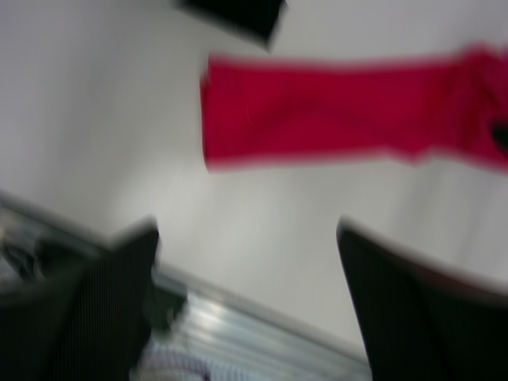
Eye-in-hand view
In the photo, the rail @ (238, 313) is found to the left of the gripper.
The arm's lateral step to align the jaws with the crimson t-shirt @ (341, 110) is 12.8 centimetres right.
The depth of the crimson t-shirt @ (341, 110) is 43.7 centimetres.
